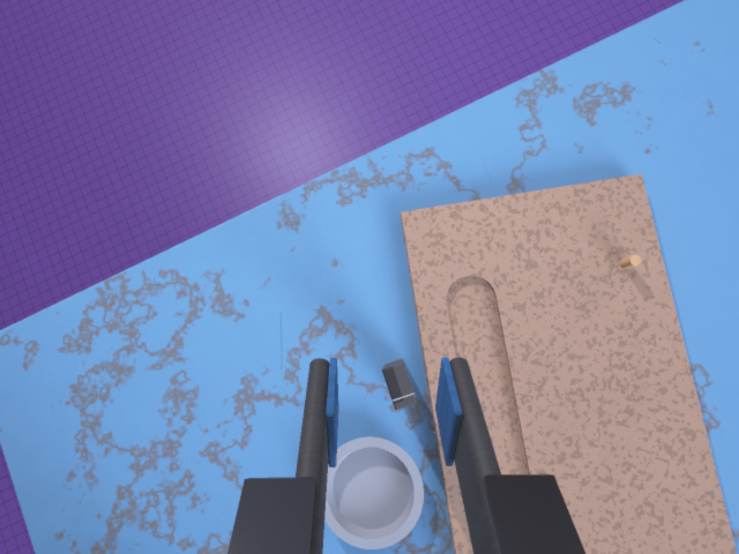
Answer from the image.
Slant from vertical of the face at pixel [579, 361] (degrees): 90
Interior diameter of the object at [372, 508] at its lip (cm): 4
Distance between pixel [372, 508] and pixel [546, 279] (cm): 14
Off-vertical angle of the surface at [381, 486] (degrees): 90
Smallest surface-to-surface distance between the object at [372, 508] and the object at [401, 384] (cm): 2
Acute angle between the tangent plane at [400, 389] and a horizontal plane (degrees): 0
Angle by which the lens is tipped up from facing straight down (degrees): 9
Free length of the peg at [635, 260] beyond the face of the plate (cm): 1
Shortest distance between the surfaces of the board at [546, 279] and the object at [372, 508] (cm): 1
